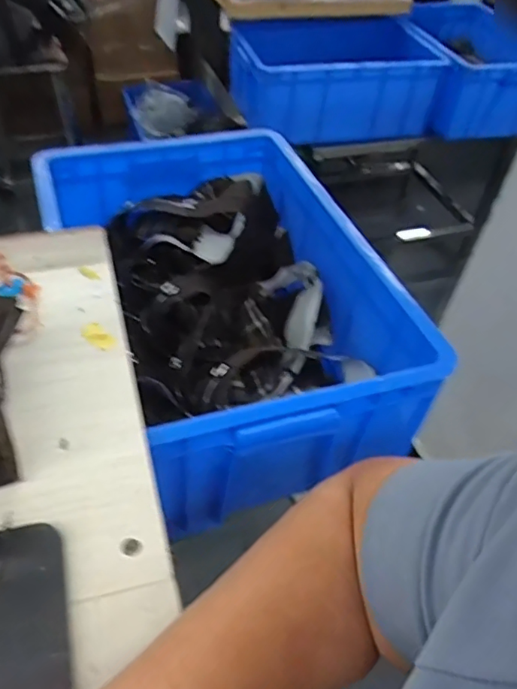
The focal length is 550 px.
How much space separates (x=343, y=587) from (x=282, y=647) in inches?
1.76

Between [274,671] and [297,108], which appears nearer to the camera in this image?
[274,671]

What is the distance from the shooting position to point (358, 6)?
1.55m

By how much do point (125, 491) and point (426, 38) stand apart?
161.0 cm

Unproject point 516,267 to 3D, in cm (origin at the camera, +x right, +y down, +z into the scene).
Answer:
(44.5, -13.3, 97.3)

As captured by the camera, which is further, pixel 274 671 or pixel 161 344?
pixel 161 344

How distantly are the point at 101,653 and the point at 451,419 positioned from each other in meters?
0.93

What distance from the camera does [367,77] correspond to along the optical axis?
1369mm

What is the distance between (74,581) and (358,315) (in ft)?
1.50

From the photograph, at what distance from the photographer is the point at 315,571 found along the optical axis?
0.28 meters

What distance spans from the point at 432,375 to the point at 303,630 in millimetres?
319

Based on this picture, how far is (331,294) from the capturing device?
75.4 centimetres

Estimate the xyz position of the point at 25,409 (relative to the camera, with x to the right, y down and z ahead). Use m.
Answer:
(-0.189, 0.053, 0.436)

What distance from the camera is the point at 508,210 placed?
0.90 m

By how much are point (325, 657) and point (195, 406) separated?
1.229 ft

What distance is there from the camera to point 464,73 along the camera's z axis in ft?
4.90

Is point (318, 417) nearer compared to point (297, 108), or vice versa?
point (318, 417)

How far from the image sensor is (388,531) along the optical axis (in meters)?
0.27

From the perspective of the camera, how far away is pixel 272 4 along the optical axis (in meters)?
1.42

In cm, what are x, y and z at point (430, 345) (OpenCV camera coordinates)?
(17.3, 0.1, 56.0)

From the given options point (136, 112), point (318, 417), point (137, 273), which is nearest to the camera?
point (318, 417)

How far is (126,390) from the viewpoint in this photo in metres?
0.46

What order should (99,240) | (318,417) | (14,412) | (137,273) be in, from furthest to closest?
1. (137,273)
2. (99,240)
3. (318,417)
4. (14,412)
